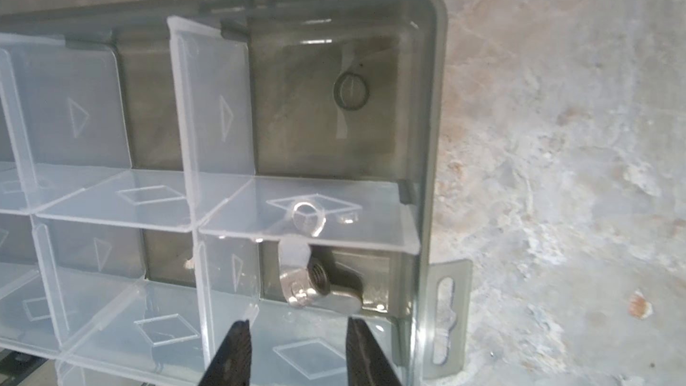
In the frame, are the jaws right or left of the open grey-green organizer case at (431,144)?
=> left
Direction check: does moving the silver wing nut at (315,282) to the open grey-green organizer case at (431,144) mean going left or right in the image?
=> right
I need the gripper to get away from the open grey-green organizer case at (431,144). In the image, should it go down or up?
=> down
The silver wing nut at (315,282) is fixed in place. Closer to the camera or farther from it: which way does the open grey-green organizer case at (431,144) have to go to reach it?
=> farther
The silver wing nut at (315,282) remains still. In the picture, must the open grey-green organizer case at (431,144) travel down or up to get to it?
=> down
